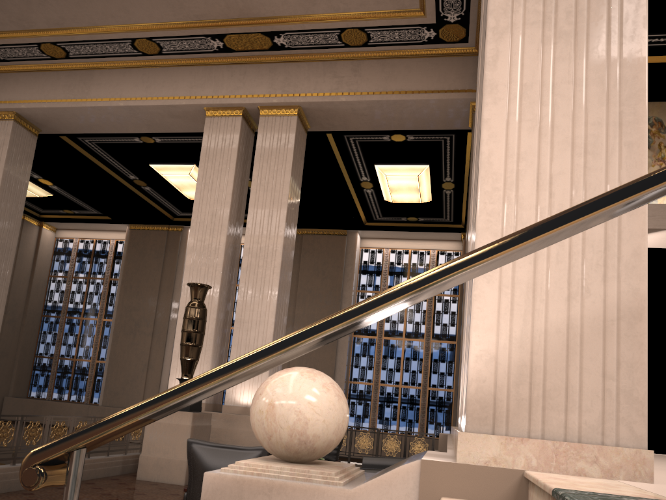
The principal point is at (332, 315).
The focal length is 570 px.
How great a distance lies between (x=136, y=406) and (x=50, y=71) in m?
11.5

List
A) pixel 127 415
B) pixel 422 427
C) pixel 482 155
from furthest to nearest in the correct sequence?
pixel 422 427 > pixel 482 155 > pixel 127 415

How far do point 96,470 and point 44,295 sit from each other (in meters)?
13.4

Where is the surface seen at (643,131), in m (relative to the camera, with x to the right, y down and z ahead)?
(1.34, -0.79, 2.47)

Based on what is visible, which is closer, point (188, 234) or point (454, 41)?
point (454, 41)

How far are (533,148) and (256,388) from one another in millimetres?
7337

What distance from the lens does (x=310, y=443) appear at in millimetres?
2709

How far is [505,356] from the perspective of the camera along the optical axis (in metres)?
2.41

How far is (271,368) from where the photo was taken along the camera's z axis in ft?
6.70

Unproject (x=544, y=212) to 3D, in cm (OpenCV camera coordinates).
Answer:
(92, -45, 249)

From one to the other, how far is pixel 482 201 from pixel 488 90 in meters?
0.54

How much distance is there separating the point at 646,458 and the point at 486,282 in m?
0.92

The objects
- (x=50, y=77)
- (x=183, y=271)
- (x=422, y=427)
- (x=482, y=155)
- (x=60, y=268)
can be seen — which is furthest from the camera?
(x=60, y=268)

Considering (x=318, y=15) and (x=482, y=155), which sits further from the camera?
(x=318, y=15)

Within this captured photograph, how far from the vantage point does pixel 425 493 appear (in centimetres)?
234

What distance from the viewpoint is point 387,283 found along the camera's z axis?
16757 millimetres

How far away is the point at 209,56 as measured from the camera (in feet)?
33.9

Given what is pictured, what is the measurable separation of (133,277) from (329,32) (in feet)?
35.6

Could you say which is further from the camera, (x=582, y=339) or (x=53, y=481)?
(x=582, y=339)

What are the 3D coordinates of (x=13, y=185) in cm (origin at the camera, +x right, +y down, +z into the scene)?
(-633, -259, 1137)

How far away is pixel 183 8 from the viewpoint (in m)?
9.25

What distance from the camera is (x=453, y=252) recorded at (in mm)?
16540

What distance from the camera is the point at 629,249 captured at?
2.39m
